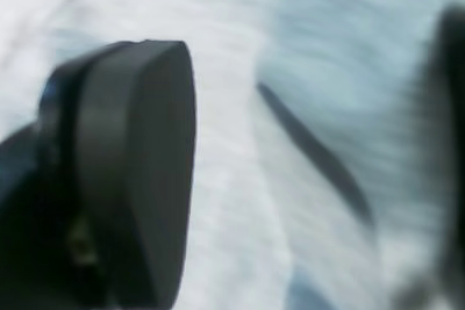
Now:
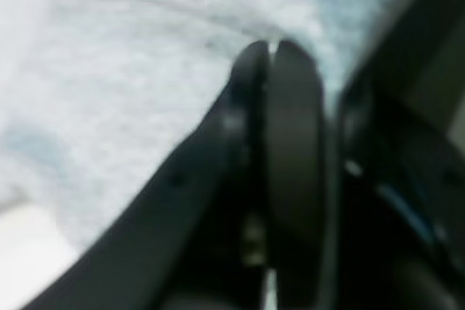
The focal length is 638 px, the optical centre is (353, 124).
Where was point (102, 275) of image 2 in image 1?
on the gripper
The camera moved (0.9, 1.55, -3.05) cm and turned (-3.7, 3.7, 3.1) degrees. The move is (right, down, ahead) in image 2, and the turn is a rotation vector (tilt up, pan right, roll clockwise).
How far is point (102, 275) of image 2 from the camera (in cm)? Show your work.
In image 1: it moves with the camera, so can't triangulate
Depth by eye ≈ 6.7 cm
